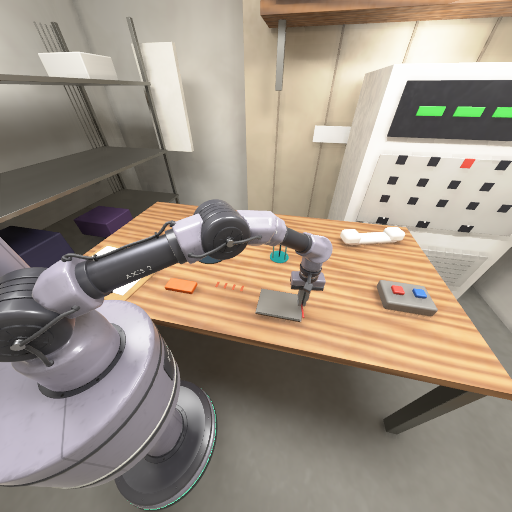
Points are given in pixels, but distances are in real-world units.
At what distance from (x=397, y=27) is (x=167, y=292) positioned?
2.254m

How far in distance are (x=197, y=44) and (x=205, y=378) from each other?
8.970ft

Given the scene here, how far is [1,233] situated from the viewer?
4.240 ft

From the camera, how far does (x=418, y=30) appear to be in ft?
4.447

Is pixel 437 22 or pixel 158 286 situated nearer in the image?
pixel 158 286

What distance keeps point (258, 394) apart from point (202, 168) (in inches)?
95.19

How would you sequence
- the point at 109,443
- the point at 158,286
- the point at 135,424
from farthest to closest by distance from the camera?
the point at 158,286 → the point at 135,424 → the point at 109,443

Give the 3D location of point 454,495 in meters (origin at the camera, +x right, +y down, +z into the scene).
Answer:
(0.906, 1.093, 0.908)

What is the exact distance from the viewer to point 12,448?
1.062ft

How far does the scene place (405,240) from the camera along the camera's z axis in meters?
1.176

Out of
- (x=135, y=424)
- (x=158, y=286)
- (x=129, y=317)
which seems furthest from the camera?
(x=158, y=286)

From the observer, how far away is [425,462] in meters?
0.989

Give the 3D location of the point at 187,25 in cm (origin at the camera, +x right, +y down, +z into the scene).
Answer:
(-59.2, -199.2, 172.0)

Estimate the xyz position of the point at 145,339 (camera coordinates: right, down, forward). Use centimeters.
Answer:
(-25.9, 19.6, 46.6)

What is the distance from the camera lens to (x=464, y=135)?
1055mm

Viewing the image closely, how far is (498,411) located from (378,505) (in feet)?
3.008

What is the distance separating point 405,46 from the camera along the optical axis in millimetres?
1411

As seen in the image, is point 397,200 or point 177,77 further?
point 177,77

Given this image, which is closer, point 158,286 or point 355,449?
point 158,286

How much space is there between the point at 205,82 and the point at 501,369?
2.747m

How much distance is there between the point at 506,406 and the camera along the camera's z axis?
1165 mm

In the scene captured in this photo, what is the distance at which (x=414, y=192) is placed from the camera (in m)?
1.273

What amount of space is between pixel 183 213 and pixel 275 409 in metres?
1.379
